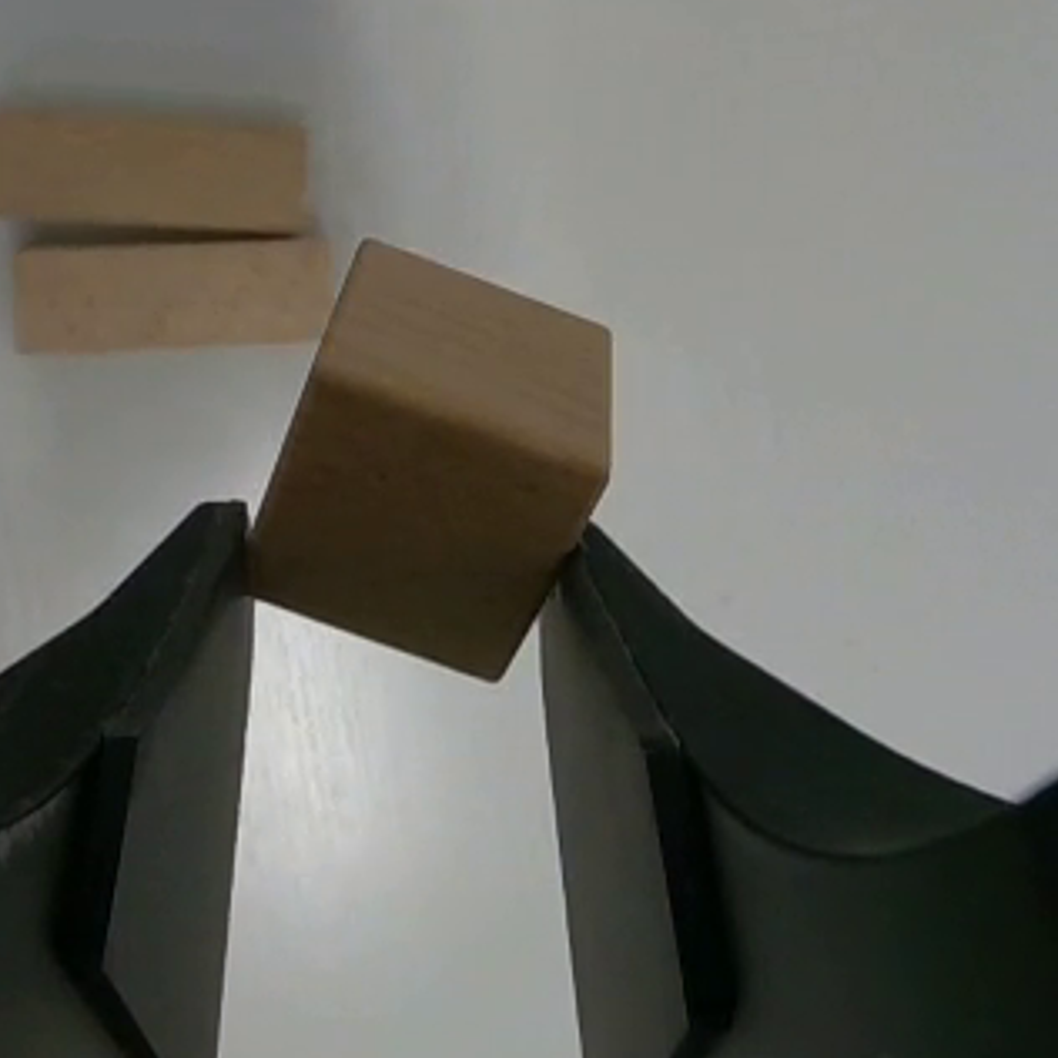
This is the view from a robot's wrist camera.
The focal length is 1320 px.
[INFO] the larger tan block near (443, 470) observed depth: 130 mm
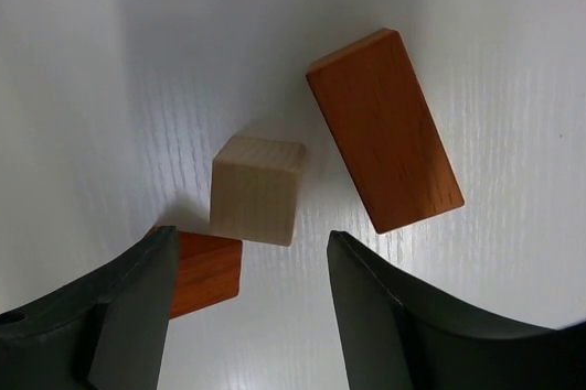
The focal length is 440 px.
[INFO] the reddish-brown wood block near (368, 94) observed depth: 130 mm
